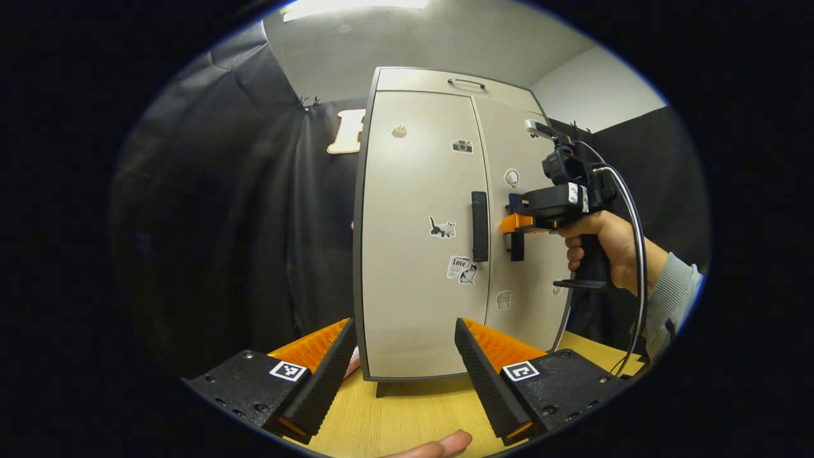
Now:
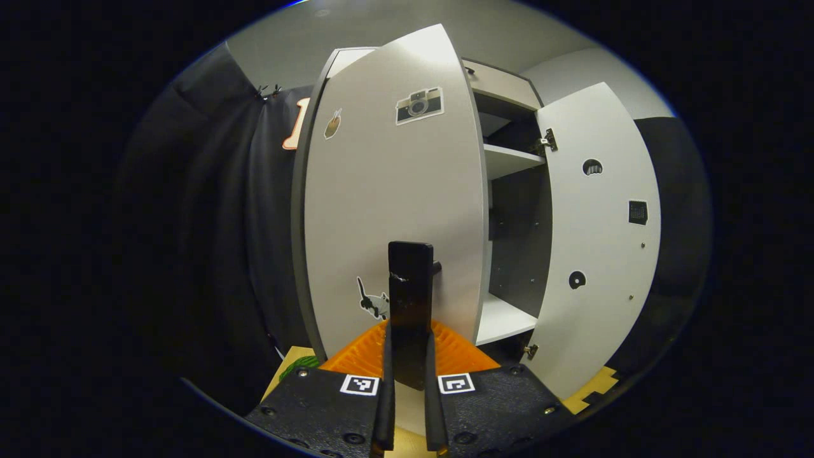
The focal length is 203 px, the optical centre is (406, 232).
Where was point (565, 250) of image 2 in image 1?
hidden
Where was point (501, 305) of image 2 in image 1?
hidden
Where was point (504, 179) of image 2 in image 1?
hidden
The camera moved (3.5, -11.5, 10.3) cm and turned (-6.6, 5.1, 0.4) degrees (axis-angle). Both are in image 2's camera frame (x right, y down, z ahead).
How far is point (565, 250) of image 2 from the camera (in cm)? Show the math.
Same point in image 1: hidden, so can't triangulate
Depth by eye: about 31.1 cm
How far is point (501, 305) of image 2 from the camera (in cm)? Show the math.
Same point in image 1: hidden, so can't triangulate
Depth by eye: about 52.6 cm
